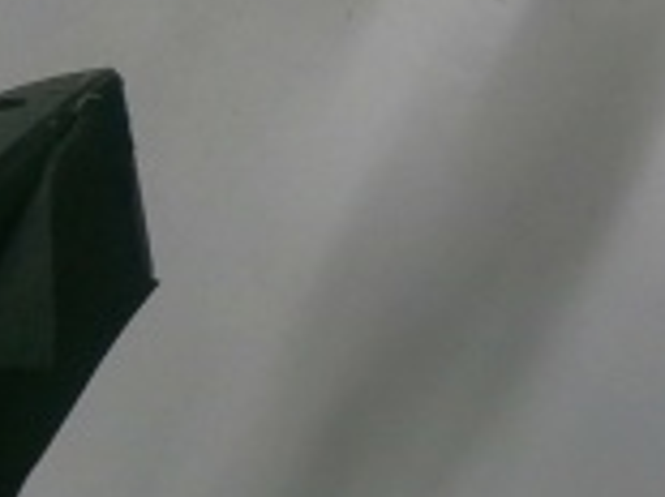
Prompt: Can you estimate how far the point at (645, 126) is from the point at (611, 246) in m?
Response: They're about 0.021 m apart.

Prompt: how far is it the point at (160, 143) to the point at (100, 259)
[m]
Response: I get 0.063 m.

Prompt: Work out whether the point at (100, 259) or the point at (624, 379) is the more distant one.
Response: The point at (624, 379), by depth.

Prompt: So how far away from us is the point at (379, 280) in this picture in m?
Response: Roughly 0.157 m.

Prompt: If I'm looking through this camera, how far away is the point at (645, 126) in m?
Response: Close to 0.146 m.

Prompt: Find the distance between the point at (160, 143) and the camera. [m]
Response: I'd say 0.153 m.

Prompt: Compute the depth of the point at (611, 246) in camera coordinates. [m]
Response: Approximately 0.152 m.

